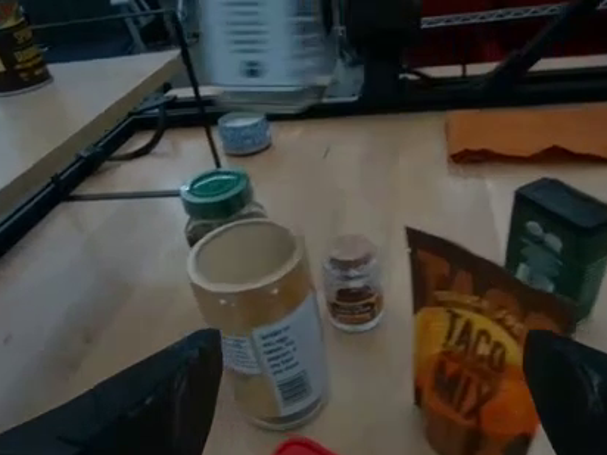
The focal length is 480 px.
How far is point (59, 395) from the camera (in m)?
0.33
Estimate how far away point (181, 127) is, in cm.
71.3
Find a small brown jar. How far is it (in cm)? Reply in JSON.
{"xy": [354, 280], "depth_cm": 31.5}
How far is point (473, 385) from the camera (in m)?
0.22
